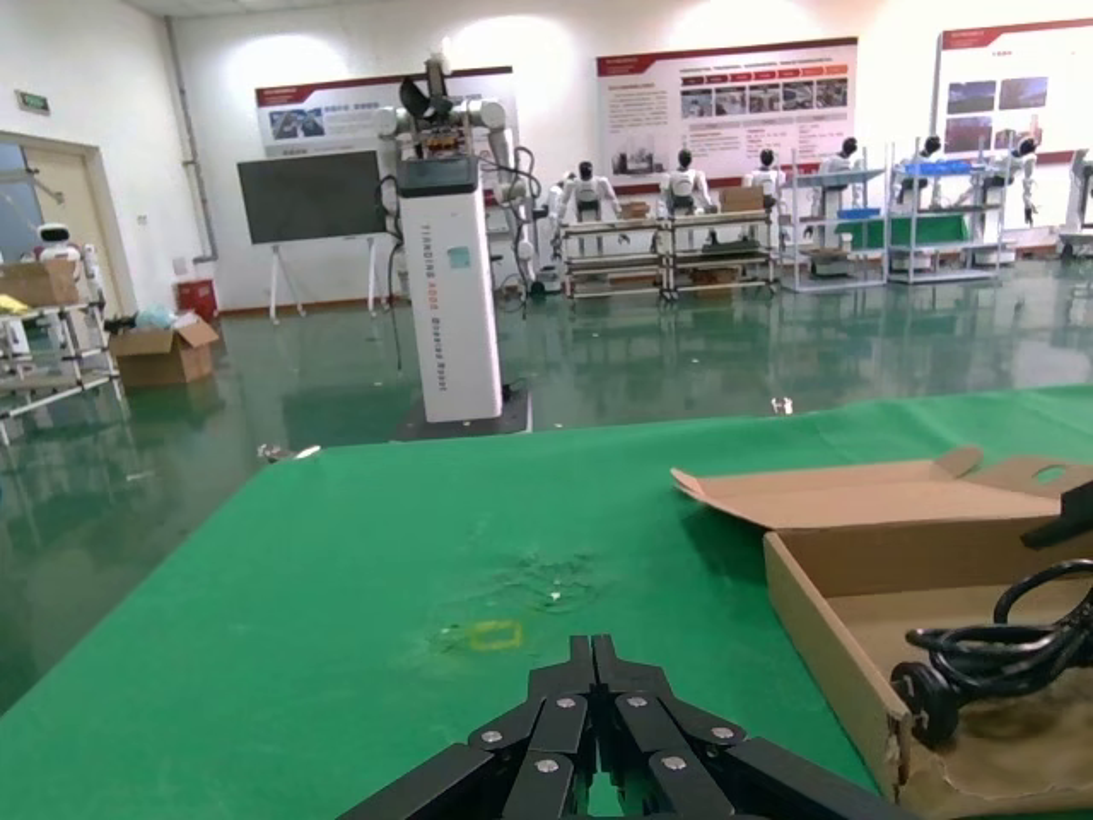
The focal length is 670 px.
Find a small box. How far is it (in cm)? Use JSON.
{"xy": [36, 282], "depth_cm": 421.7}
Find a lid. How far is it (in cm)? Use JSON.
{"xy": [943, 487], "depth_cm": 61.8}
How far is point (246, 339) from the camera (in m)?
5.683
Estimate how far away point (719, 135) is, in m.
6.324
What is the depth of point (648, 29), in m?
6.127
